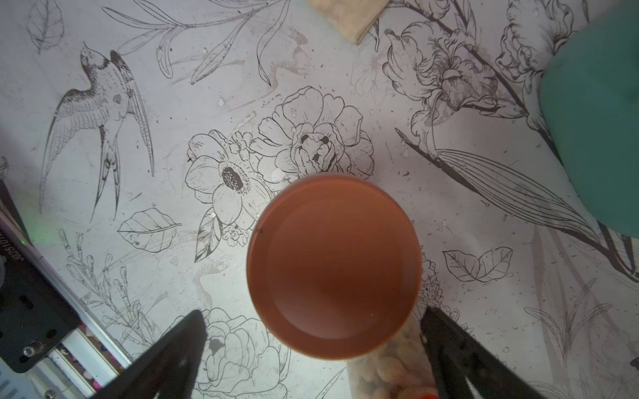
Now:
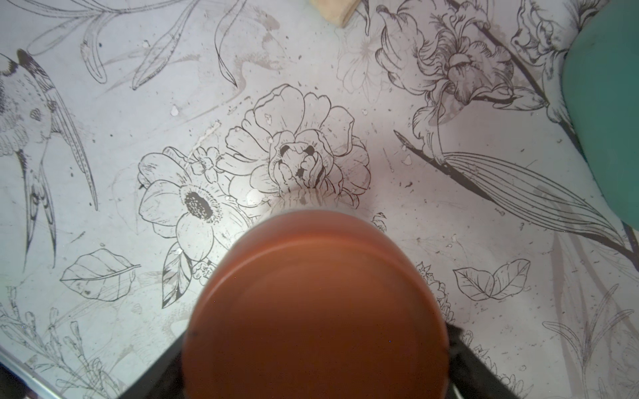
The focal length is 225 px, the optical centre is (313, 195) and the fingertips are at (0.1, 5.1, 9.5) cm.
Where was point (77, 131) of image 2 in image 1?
[145, 113]
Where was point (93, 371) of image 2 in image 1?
[133, 311]
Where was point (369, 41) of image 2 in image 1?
[378, 56]
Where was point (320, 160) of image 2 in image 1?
[333, 148]
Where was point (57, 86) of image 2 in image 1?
[136, 78]
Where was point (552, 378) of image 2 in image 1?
[534, 363]
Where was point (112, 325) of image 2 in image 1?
[153, 273]
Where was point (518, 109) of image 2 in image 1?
[501, 116]
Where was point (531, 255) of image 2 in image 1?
[513, 244]
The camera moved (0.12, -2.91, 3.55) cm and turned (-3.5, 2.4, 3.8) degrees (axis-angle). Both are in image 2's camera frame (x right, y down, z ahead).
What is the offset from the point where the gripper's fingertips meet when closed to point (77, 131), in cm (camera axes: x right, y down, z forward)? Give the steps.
Same point in image 1: (145, 113)
Lens distortion: small
Corrected for the turn = (145, 113) rotated by (3.5, -2.4, -3.8) degrees = (120, 106)
Shift in x = 120 − 77 = 43 px
Pixels from centre = 120 − 313 = -193 px
Depth = (focal length × move right − pixels from centre × move ahead) ÷ shift = (225 × 0.12 − (-193) × 3.55) ÷ 43 = (27 − (-685.15)) ÷ 43 = 712.15 ÷ 43 = 16.6 cm
Right of the camera ≈ -17.5 cm
Down from the camera ≈ -4.4 cm
Offset = (right, down, depth) − fingertips = (-17.5, -4.4, 16.6) − (0.1, 5.1, 9.5) = (-17.6, -9.5, 7.1) cm
Would the fingertips close on that exact spot? no
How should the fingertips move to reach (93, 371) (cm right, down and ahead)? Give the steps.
Same point in image 1: (133, 311)
Lens distortion: small
Corrected for the turn = (133, 311) rotated by (3.5, -2.4, -3.8) degrees = (131, 310)
Shift in y = 310 − 371 = -61 px
Pixels from centre = 310 − 195 = 115 px
Depth = (focal length × move down − pixels from centre × move ahead) ÷ shift = (225 × (-2.91) − 115 × 3.55) ÷ (-61) = (-654.75 − 408.25) ÷ (-61) = -1063 ÷ (-61) = 17.4 cm
Right of the camera ≈ -17.1 cm
Down from the camera ≈ 12.7 cm
Offset = (right, down, depth) − fingertips = (-17.1, 12.7, 17.4) − (0.1, 5.1, 9.5) = (-17.2, 7.6, 7.9) cm
Would the fingertips close on that exact spot? no
